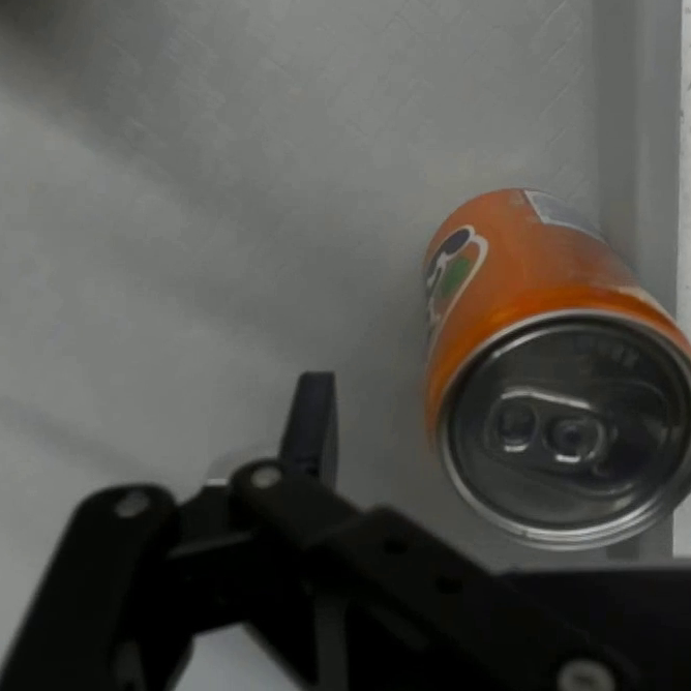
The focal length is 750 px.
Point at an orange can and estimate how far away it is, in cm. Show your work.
Position in the image: (557, 373)
Opposite edges: (444, 467), (642, 289)
Span in the image = √((642 - 444)² + (467 - 289)²) = 266 px
Actual span ≈ 5.3 cm
Depth = focal length · actual span / span in the image = 750 · 5.3 / 266 = 14.9 cm
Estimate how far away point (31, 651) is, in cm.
8.0
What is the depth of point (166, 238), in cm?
24.4
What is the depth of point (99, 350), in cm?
25.9
